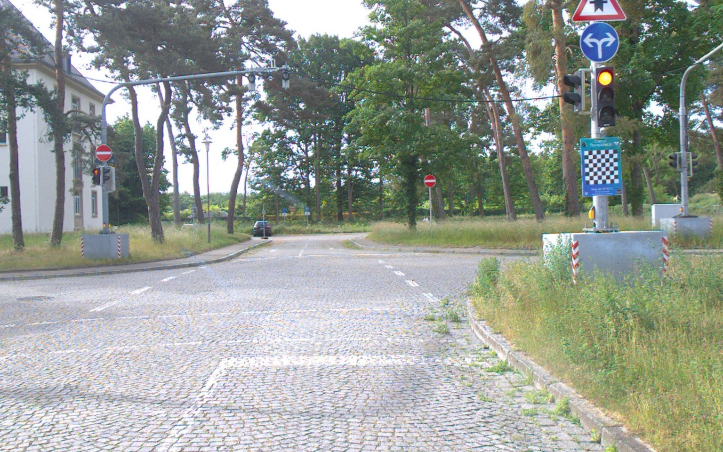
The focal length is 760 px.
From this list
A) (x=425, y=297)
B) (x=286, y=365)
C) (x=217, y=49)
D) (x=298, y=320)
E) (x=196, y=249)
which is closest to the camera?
(x=286, y=365)

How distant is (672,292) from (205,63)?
28.4 m

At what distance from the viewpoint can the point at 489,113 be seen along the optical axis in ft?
231

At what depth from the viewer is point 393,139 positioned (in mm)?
41832

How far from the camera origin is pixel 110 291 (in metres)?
17.1

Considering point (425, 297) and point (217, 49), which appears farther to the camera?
point (217, 49)

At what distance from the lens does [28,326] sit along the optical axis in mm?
12095

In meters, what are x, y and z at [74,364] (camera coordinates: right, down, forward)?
(-3.28, 1.51, 8.62)

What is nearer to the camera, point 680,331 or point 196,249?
point 680,331

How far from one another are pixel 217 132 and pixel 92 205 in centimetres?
1191

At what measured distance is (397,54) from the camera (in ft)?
144

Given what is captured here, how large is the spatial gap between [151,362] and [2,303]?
8625 mm

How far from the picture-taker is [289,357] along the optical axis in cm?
836

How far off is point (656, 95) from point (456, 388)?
40.7 meters

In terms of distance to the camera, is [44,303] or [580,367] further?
[44,303]

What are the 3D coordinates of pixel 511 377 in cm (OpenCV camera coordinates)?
(147, 141, 751)

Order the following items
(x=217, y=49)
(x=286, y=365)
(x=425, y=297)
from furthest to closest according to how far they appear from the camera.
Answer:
(x=217, y=49) → (x=425, y=297) → (x=286, y=365)

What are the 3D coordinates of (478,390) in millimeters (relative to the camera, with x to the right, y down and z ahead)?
(1067, 1419, 6964)

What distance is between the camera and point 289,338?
969 cm

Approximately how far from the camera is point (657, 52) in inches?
1584

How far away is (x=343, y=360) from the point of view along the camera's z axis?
26.8 ft

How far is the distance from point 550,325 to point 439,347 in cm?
140

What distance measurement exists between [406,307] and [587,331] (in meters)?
5.89
